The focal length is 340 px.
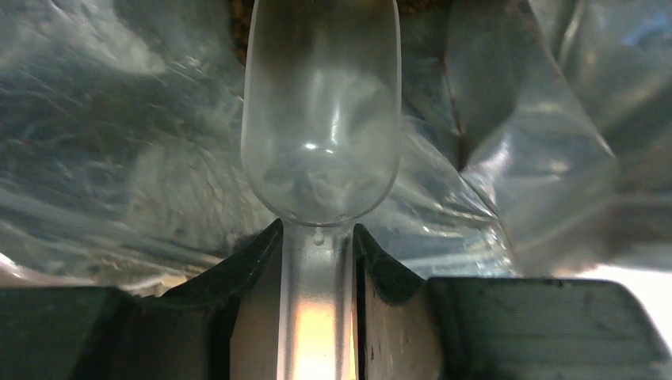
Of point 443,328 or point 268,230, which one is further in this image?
point 268,230

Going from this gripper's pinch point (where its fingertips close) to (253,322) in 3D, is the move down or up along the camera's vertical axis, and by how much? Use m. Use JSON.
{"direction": "down", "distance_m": 0.018}

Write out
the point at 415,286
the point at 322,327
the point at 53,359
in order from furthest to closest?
1. the point at 322,327
2. the point at 415,286
3. the point at 53,359

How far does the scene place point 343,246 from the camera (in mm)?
132

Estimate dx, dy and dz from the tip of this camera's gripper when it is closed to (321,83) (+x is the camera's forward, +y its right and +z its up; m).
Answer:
(-0.013, 0.001, 0.060)

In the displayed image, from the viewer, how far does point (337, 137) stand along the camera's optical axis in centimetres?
13.7

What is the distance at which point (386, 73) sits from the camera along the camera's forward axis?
0.457 feet

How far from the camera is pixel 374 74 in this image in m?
0.138

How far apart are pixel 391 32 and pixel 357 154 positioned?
0.169 feet

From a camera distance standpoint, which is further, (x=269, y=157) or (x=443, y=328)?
(x=269, y=157)

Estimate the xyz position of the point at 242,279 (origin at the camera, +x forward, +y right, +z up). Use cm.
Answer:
(8.4, -2.2, -2.3)

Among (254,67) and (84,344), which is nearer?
(84,344)

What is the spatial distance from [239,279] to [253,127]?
0.229 feet

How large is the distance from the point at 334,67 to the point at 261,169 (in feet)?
0.163

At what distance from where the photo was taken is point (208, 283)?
3.15 inches

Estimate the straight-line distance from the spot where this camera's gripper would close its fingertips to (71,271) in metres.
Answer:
0.171

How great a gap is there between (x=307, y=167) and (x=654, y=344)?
114mm

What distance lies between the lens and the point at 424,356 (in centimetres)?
4.2

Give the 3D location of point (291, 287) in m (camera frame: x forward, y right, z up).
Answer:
(0.128, -0.016, -0.038)

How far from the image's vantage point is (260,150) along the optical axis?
0.444 feet

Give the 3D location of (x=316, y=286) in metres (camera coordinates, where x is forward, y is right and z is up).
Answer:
(0.128, -0.006, -0.037)

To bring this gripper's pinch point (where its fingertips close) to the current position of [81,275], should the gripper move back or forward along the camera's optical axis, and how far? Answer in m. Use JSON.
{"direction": "forward", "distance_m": 0.062}

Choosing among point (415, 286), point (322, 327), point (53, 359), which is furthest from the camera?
point (322, 327)

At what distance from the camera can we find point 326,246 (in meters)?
0.131

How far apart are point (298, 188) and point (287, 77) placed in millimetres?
44

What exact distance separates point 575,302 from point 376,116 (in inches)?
4.49

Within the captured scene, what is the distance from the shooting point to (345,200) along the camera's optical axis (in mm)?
135
